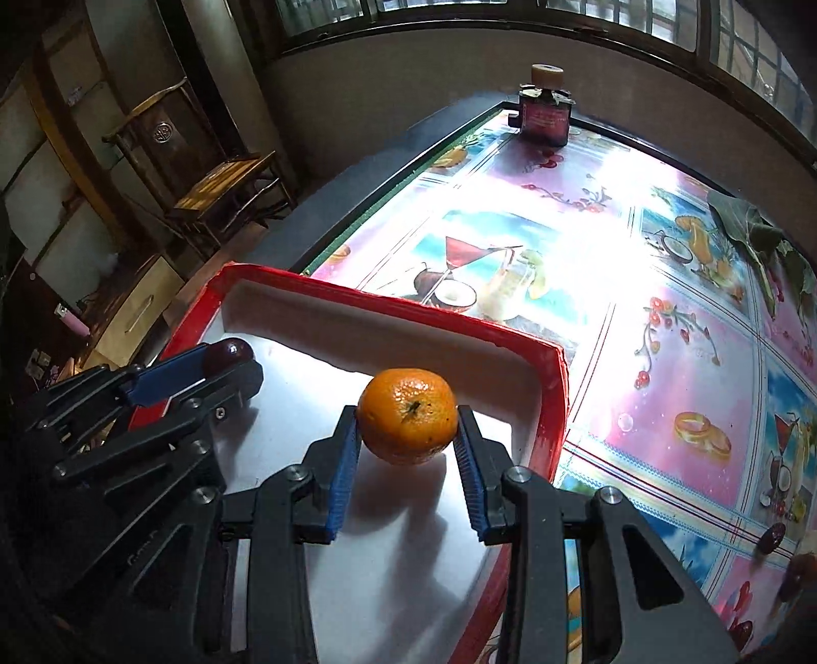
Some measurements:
width of the orange (mm): 36
the orange camera distance (mm): 102
the red-rimmed white tray distance from lens (mm): 106
